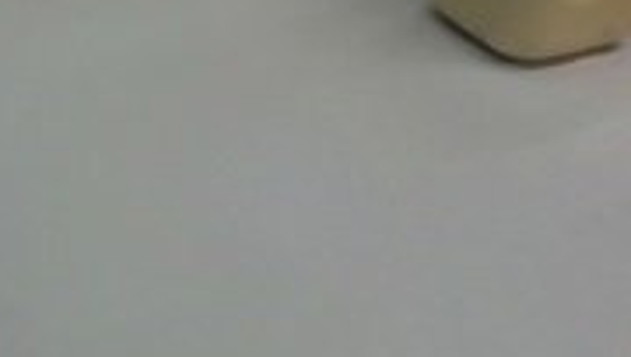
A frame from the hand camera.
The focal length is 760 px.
The spot at (415, 348) vs the spot at (408, 54): is the first one nearer the camera? (yes/no) -> Yes.
Compare the spot at (436, 250) with the spot at (499, 82): which one is closer to the camera? -> spot at (436, 250)
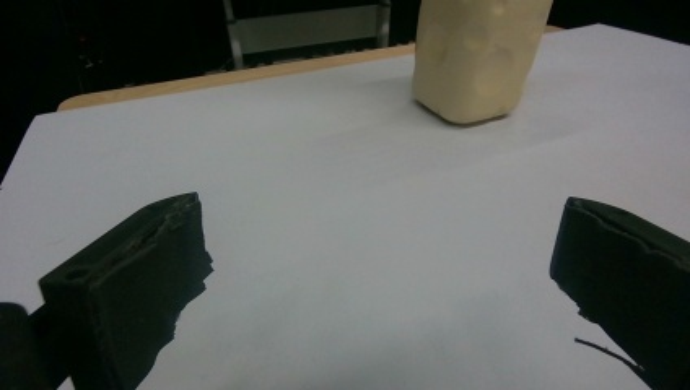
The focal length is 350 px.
The spot at (350, 285) vs the spot at (607, 221): is the first one nearer the camera? (yes/no) -> No.
Compare the spot at (454, 130) with the spot at (360, 333): which one is closer to the camera? -> spot at (360, 333)
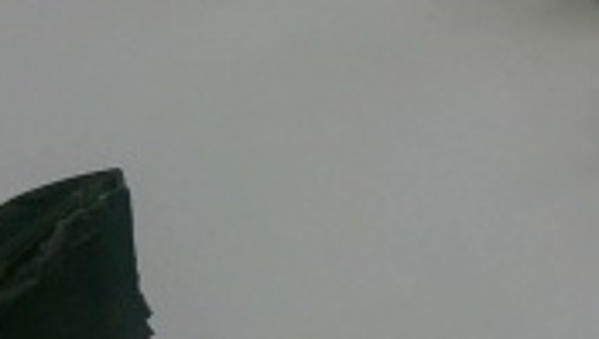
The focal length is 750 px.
The spot at (118, 268) vs the spot at (320, 35): is the first one nearer the camera? (yes/no) -> Yes.
Compare the spot at (357, 196) with the spot at (227, 118): which one is closer to the camera? -> spot at (357, 196)
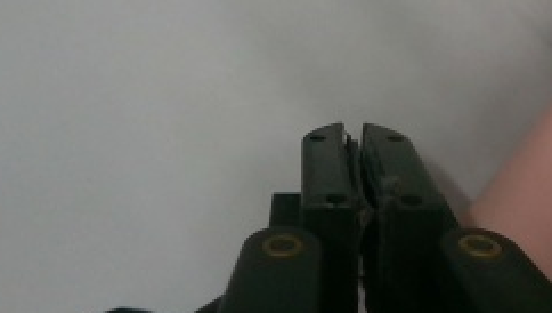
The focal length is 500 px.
The spot at (384, 147) vs the spot at (199, 1): is the first one nearer the camera? (yes/no) -> Yes.
Compare the spot at (491, 250) with the spot at (185, 12): which one is closer to the camera? -> spot at (491, 250)
